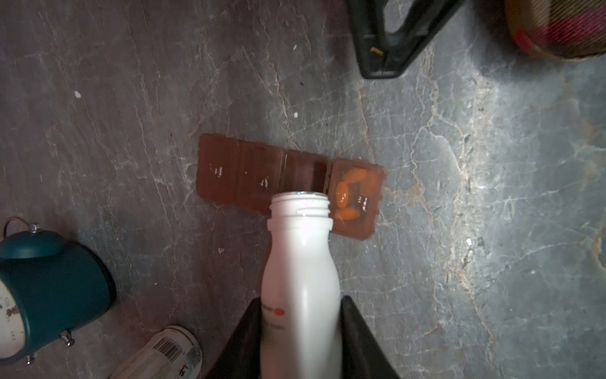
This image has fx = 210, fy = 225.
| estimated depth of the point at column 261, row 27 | 13.8 cm |
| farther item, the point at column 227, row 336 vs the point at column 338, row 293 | the point at column 227, row 336 |
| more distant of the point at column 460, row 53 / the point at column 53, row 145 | the point at column 53, row 145 |
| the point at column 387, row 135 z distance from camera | 12.7 cm |
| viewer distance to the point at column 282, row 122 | 14.3 cm |
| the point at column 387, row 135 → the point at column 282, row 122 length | 6.7 cm |
